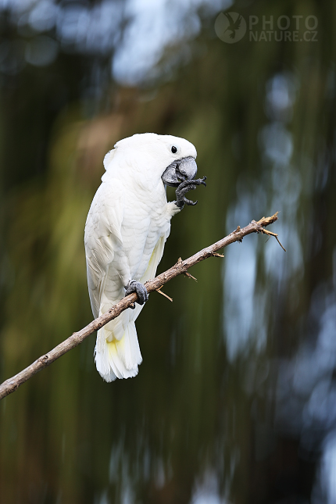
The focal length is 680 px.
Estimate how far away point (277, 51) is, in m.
1.420
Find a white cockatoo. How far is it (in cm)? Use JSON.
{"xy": [131, 236], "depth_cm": 115.3}
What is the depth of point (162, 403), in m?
1.366
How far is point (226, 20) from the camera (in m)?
1.482
